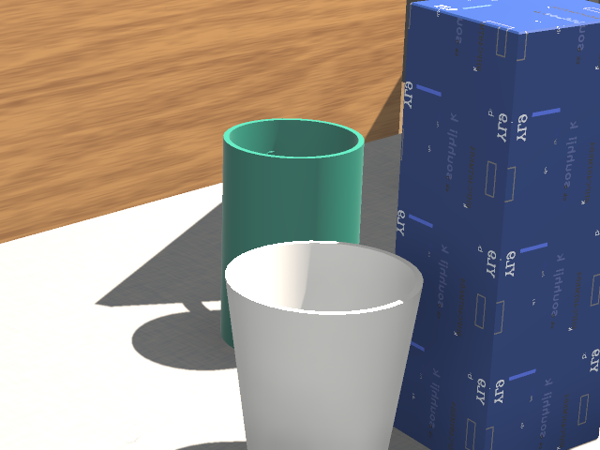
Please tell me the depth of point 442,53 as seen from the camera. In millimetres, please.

651 millimeters

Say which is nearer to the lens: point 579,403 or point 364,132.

point 579,403

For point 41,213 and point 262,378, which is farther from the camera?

point 41,213

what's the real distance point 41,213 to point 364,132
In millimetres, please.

395 millimeters

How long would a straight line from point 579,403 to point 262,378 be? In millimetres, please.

165 millimeters

